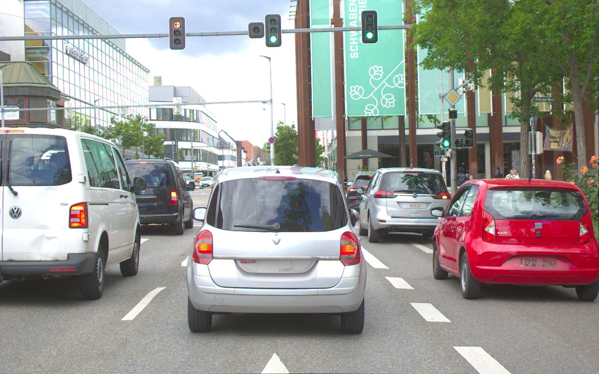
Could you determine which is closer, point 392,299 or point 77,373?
point 77,373

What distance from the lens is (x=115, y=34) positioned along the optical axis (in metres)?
34.1

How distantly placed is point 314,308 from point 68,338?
7.40ft

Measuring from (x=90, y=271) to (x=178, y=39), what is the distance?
2307 cm

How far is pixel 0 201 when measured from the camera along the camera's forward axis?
11.5 m

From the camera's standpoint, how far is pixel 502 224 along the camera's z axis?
41.0ft

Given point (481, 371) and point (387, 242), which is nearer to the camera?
point (481, 371)

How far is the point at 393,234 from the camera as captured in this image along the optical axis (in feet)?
77.2

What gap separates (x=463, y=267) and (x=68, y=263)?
499 cm

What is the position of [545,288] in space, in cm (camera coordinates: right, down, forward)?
(284, 120, 1226)

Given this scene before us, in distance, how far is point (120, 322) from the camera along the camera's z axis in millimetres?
10685

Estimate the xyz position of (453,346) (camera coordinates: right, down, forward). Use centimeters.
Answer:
(138, 143, 942)

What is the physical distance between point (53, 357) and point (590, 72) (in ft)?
65.9

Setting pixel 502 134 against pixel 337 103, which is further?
pixel 502 134

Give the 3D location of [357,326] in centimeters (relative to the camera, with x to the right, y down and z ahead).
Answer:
(54, 128, 962)

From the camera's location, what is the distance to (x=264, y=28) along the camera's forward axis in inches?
1334

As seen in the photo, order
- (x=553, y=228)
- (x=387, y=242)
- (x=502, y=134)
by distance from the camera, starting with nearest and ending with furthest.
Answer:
(x=553, y=228) < (x=387, y=242) < (x=502, y=134)

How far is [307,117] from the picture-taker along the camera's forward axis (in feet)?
256

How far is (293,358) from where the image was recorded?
879 cm

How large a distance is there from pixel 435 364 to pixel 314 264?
1413mm

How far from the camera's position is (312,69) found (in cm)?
6411

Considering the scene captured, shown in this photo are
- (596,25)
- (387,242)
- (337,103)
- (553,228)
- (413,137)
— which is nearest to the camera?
(553,228)

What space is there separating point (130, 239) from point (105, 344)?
4.66 meters
